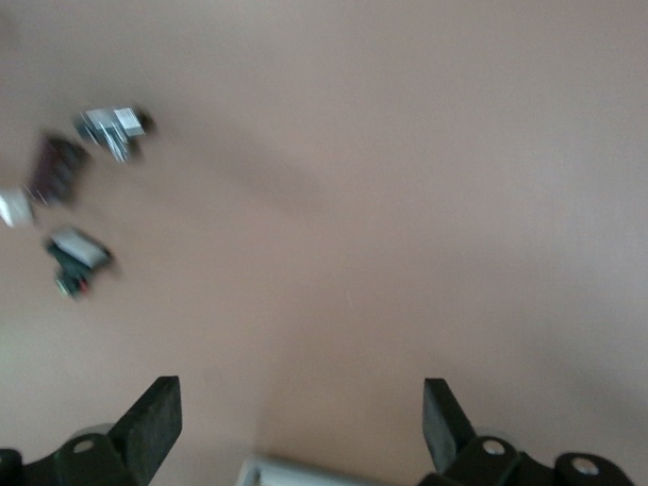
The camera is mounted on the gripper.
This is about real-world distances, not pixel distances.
The spot at 611,408 to the spot at 71,416, how far? Answer: 0.582 metres
does the spot at 163,239 sit further than 0.7 metres away from the lens
True or false? Answer: false
Please tell me whether the spot at 92,71 or the spot at 299,414 is farther from the camera. Answer: the spot at 299,414
Now determine: the spot at 611,408 or the spot at 71,416, which is farther from the camera? Answer: the spot at 71,416
How far apart are the spot at 299,414 and the spot at 271,434 in real space, point to point? Answer: 0.044 metres
Give the depth of the spot at 271,434 relative to the camera. Answer: 0.450 metres
